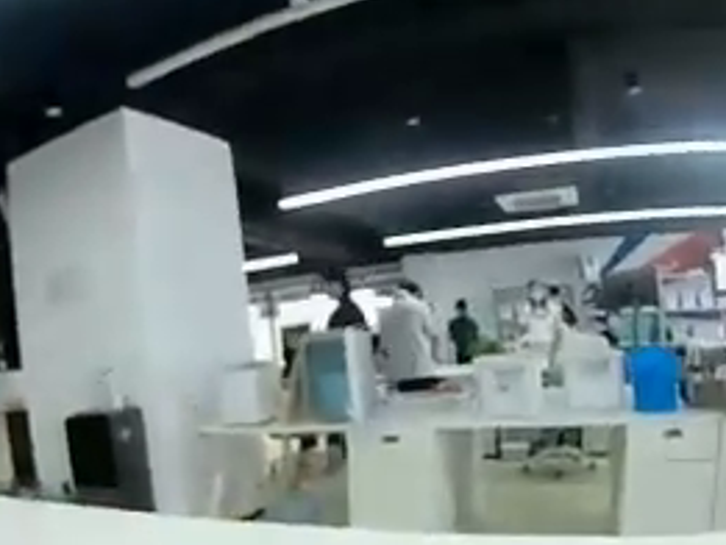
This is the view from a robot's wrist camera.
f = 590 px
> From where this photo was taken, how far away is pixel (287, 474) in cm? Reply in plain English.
Pixel (287, 474) has a depth from the camera of 365 centimetres.
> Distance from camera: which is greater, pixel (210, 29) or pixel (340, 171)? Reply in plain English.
Seen from the camera, of pixel (210, 29) and pixel (340, 171) the further one is pixel (340, 171).
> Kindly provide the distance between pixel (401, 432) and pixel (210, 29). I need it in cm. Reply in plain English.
The distance separating pixel (401, 432) and pixel (210, 29) is roughly 217 centimetres.
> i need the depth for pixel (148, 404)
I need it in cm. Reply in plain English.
Judging by eye, pixel (148, 404) is 274 centimetres from the camera.
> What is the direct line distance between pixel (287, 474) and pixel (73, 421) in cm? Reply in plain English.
As the crow flies, pixel (287, 474) to pixel (73, 421) is 156 centimetres.
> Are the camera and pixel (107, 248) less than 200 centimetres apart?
No.
